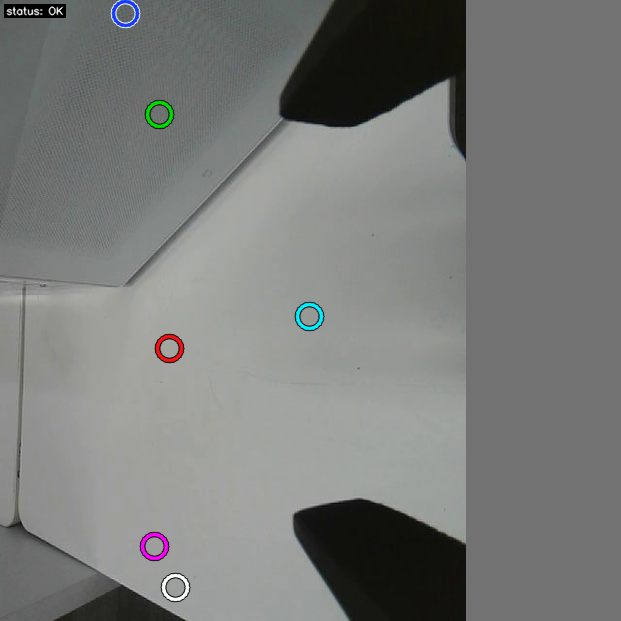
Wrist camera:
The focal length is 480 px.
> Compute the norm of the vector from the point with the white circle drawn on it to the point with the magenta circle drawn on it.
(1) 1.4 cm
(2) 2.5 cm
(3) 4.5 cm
3
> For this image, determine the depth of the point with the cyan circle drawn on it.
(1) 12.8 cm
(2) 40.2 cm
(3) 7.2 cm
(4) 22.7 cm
2
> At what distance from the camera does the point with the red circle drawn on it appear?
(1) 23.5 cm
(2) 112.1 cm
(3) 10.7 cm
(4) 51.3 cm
4
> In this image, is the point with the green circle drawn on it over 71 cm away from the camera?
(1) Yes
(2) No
2
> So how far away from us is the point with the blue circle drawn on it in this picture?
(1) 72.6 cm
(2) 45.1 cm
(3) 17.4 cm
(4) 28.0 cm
4
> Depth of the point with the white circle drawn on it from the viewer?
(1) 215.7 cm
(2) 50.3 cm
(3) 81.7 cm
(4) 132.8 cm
2
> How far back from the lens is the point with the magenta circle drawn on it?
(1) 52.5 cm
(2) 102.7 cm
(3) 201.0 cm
1
